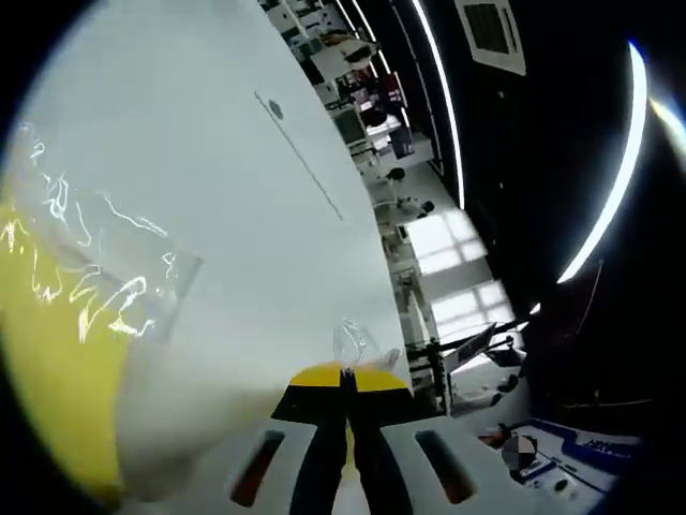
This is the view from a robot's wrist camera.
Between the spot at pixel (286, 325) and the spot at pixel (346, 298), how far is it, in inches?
About 6 inches.
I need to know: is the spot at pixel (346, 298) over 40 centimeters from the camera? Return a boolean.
False
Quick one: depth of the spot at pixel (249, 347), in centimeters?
About 13 centimeters.
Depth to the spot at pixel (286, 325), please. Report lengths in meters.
About 0.17 meters.
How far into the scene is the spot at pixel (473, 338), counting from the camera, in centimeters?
About 70 centimeters.
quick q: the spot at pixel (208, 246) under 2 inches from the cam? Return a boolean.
False
